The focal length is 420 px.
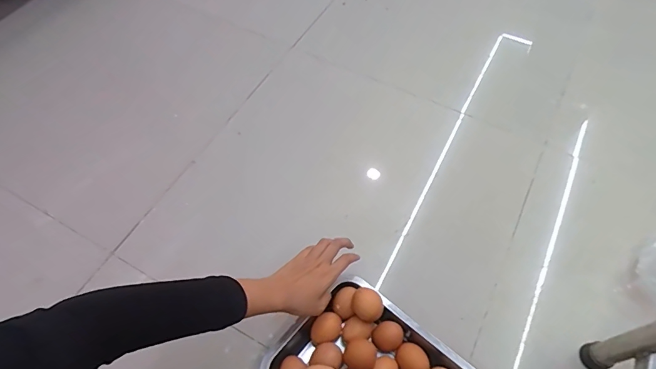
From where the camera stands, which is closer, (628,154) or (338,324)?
(338,324)

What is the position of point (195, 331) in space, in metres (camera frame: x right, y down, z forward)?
(-0.137, 0.152, 0.438)

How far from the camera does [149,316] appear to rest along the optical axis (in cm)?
39.9

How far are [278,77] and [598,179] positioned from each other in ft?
3.748

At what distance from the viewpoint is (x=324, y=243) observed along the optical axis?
1.967 ft

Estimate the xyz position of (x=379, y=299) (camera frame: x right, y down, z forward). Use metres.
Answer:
(0.075, 0.169, 0.618)

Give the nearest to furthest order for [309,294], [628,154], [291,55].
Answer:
[309,294]
[291,55]
[628,154]

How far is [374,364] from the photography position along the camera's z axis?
59.5cm

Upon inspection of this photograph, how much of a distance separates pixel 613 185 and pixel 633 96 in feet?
0.989

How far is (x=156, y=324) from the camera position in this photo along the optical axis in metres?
0.404

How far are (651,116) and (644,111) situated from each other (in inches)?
1.14

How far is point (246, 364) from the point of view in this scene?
2.078 ft

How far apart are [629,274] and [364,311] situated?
47.7cm

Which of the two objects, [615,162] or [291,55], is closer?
[291,55]

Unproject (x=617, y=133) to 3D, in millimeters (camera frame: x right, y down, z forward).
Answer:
(963, -170, 1405)

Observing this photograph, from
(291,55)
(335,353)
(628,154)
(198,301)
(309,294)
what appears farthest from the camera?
(628,154)

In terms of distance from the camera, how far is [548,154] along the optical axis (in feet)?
2.664

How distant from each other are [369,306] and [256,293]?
0.193 metres

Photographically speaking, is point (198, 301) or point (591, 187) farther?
point (591, 187)

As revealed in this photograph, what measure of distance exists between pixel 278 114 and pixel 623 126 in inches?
45.66

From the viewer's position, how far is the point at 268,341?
0.650m

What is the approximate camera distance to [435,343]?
61.7 cm

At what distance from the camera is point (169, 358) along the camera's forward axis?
0.632 m
